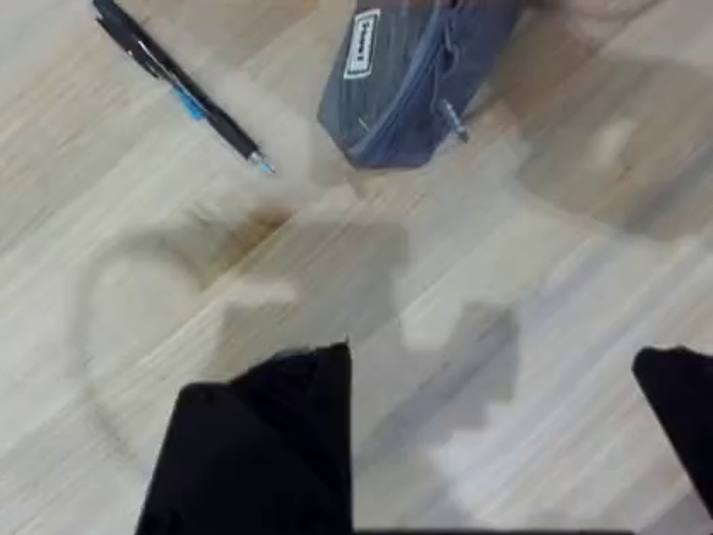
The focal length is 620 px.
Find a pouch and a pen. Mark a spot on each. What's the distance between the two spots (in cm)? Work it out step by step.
Pouch: at (407, 77), depth ~ 31.5 cm
Pen: at (182, 84), depth ~ 37.2 cm
Difference across the image ~ 13.1 cm
Depth difference = 37.2 - 31.5 = 5.7 cm
Distance = sqrt(difference across the image**2 + depth difference**2) = sqrt(13.1**2 + 5.7**2) = 14.3 cm
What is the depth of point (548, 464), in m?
0.423
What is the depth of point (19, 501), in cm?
37.5
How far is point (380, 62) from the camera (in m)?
0.332
